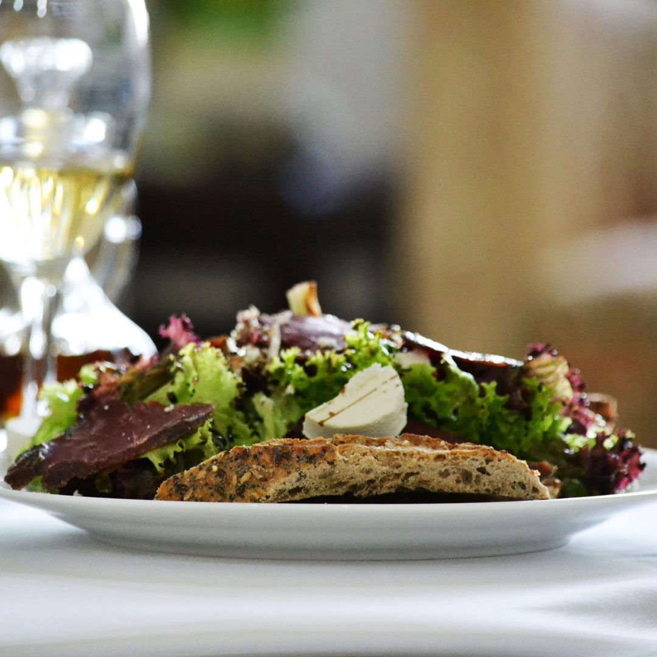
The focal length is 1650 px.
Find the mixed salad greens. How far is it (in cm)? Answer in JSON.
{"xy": [315, 371], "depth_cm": 66.6}
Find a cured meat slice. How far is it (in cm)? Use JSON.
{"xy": [105, 441], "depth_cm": 57.6}
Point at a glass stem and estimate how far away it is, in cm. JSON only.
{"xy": [37, 339], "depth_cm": 82.9}
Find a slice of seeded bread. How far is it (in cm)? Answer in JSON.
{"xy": [353, 469], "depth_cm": 51.0}
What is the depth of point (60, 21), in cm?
83.9
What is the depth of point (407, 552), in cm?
50.6
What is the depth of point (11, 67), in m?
0.857
